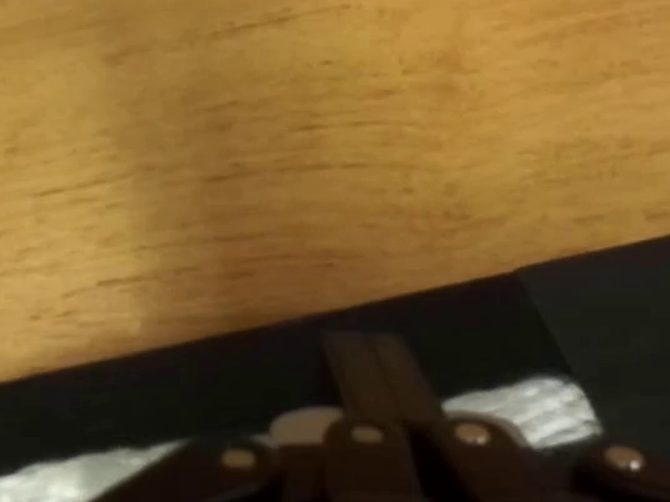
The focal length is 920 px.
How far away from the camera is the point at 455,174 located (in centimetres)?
22.1

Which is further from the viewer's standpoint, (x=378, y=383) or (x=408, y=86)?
(x=408, y=86)

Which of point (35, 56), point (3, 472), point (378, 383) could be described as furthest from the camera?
point (35, 56)

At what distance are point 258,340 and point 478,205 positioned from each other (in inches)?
2.44

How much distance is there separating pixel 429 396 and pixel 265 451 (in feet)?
0.111

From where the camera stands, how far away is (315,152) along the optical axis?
21.8cm

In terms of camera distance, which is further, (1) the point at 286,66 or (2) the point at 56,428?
(1) the point at 286,66

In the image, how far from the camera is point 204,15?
21.7 cm

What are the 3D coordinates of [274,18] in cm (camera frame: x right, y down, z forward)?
(-1.5, -5.5, 21.9)

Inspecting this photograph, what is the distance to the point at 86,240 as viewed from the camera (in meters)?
0.211

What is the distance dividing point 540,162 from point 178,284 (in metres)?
0.089

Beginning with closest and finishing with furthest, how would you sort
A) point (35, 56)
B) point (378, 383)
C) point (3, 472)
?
point (378, 383)
point (3, 472)
point (35, 56)

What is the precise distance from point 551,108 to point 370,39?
45 mm

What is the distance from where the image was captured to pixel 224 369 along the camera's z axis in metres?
0.193

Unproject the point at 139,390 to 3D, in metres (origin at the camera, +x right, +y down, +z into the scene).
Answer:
(-0.042, 0.030, 0.191)

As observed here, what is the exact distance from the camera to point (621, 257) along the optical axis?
210mm

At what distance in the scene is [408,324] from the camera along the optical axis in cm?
20.0

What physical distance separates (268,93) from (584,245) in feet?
0.267

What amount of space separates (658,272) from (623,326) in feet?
0.055

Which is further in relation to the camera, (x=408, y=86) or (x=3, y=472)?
(x=408, y=86)

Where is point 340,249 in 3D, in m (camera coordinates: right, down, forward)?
(0.001, 0.000, 0.217)

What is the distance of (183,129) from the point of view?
0.215 metres

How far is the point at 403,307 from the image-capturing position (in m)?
0.205
